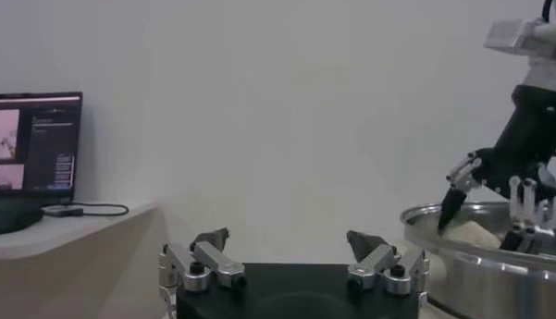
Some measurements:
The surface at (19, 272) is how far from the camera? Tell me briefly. Roughly 29.6 inches from the viewpoint.
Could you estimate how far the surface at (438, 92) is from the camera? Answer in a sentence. The camera is 25.1 inches from the surface at (438, 92).
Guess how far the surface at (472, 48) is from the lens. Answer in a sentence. It's about 24.8 inches away.
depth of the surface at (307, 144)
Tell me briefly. Around 26.2 inches.
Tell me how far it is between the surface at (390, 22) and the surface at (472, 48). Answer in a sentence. It comes to 6.9 inches.
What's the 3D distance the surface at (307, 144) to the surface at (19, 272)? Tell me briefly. Around 30.8 inches, point to point.
